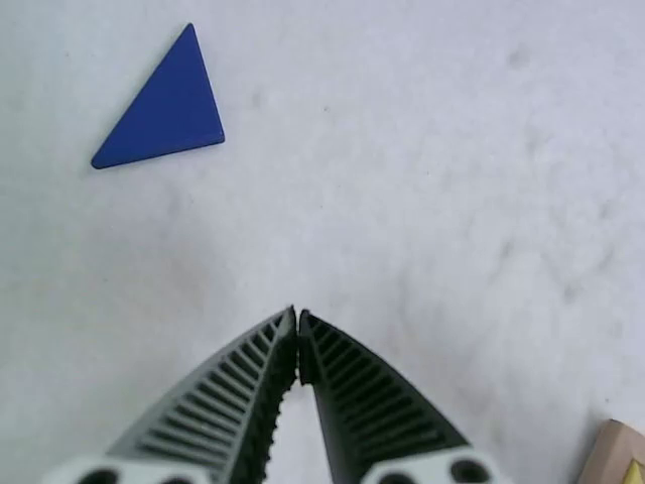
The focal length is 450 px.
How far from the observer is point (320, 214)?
177 millimetres

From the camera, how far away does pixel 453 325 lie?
0.582ft

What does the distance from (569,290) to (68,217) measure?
19.5 cm

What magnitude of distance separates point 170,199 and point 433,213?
0.335 ft

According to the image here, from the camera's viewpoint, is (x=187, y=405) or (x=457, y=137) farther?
(x=457, y=137)

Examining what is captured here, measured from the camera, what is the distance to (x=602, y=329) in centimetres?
18.5

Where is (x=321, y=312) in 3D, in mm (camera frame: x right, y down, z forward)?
(0, 26, 171)

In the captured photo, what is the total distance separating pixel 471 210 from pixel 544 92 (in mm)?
64

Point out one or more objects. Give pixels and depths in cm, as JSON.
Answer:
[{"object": "table", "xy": [454, 151], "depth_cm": 18.8}, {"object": "loose blue triangle", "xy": [162, 112], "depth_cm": 16.7}]

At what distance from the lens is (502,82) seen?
196 mm

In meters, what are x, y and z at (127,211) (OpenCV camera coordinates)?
(-0.072, -0.012, 0.167)

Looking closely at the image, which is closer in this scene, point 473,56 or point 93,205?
point 93,205

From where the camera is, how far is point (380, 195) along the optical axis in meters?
0.181

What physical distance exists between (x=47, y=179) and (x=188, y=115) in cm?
5.6

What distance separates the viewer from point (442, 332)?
17.6 cm

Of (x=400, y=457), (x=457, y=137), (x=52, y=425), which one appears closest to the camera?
(x=400, y=457)

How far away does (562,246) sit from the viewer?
188 mm

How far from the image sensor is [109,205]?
0.546 ft
